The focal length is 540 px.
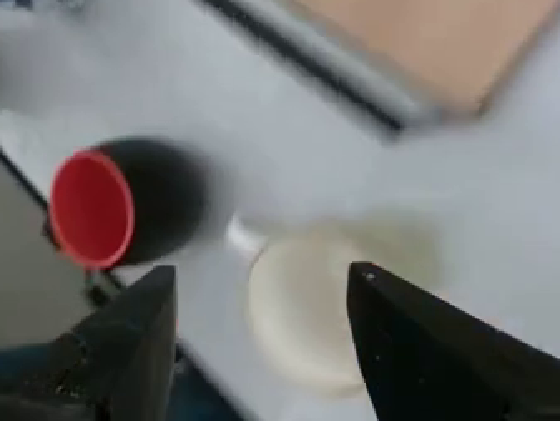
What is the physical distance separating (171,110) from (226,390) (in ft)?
0.844

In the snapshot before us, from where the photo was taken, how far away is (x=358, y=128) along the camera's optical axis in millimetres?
394

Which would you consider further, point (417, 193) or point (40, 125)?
point (40, 125)

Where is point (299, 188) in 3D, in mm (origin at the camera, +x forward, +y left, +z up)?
(424, -14, 17)

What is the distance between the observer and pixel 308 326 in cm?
30.1

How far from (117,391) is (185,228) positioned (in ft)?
1.231

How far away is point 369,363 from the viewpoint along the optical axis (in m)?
0.098

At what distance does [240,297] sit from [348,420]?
0.423ft

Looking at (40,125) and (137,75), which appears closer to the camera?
(137,75)

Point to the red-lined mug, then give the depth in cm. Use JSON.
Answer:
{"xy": [97, 207], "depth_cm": 41.0}

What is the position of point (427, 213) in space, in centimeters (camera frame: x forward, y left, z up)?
(38.2, -9.8, -0.2)

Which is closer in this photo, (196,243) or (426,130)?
(426,130)

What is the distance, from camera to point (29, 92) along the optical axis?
556 millimetres

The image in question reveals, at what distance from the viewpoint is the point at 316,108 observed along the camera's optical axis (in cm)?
40.6

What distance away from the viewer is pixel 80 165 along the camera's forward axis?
38.8 cm

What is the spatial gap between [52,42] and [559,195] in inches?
18.55

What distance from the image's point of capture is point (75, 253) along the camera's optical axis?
1.281ft

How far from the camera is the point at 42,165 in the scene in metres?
0.564

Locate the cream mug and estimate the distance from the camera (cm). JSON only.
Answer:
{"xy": [314, 298], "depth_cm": 29.7}
